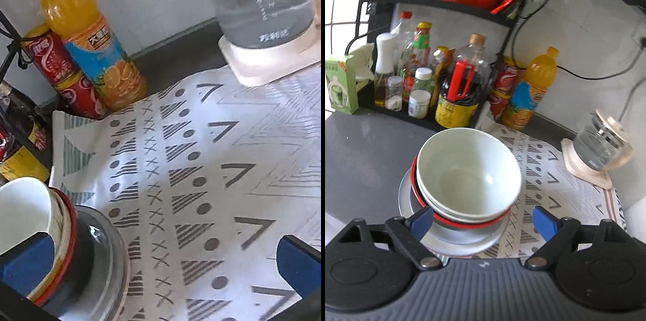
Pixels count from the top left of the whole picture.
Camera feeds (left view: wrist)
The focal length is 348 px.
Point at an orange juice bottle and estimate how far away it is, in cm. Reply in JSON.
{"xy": [89, 41], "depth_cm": 50.3}
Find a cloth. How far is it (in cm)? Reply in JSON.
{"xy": [271, 172], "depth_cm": 38.4}
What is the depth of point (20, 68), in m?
0.575
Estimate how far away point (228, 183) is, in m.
0.401
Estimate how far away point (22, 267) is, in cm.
10.4
